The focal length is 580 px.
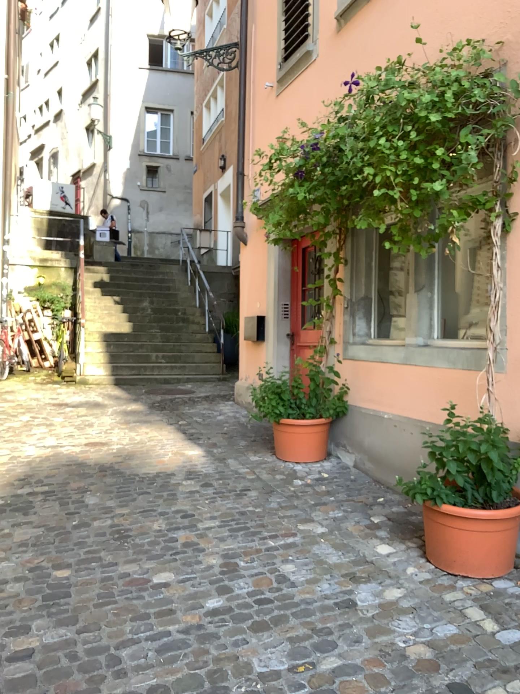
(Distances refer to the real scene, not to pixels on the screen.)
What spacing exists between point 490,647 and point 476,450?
0.83 metres

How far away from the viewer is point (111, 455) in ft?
15.3

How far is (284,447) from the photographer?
4.62 meters

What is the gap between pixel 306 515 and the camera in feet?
11.6

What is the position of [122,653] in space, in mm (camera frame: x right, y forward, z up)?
(-523, 2182, -1157)

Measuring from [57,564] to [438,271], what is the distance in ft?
9.76

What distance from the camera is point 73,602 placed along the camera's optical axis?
2.52m

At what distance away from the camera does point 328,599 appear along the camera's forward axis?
2.58 metres

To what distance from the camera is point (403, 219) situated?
11.7ft

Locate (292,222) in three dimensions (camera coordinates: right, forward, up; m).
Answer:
(0.25, 4.60, 0.97)

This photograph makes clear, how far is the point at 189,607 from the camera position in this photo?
2498 millimetres

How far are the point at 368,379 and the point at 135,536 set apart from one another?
2.14 meters

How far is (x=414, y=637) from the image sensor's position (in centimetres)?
231

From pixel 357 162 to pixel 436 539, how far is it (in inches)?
82.2

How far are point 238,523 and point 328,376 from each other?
63.3 inches

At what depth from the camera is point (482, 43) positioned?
322 cm

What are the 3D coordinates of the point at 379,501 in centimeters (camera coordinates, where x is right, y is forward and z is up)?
(77, 378, -102)

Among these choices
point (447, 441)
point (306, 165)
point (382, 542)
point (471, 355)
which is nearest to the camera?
point (447, 441)

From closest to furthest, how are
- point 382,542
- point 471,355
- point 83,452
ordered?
point 382,542
point 471,355
point 83,452

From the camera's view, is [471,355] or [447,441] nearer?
[447,441]

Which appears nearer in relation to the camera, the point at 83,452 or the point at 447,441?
the point at 447,441

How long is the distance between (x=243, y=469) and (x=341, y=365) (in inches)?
47.2

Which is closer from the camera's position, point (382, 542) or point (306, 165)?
point (382, 542)
